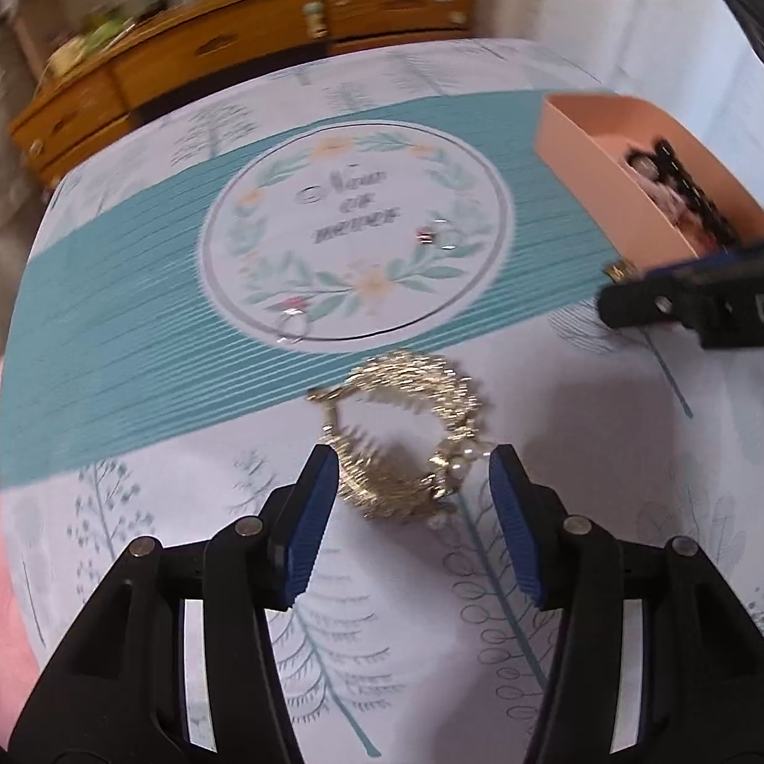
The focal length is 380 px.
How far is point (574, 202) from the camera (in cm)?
22.5
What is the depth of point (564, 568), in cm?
6.2
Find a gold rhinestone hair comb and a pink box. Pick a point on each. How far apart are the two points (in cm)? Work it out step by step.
Gold rhinestone hair comb: at (413, 381), depth ≈ 16.2 cm
Pink box: at (584, 138), depth ≈ 19.4 cm
Gap in the image plane ≈ 18.1 cm
Depth gap = 19.4 - 16.2 = 3.2 cm
Distance = √(gap in the image plane² + depth gap²) = √(18.1² + 3.2²) = 18.4 cm
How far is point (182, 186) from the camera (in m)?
0.243
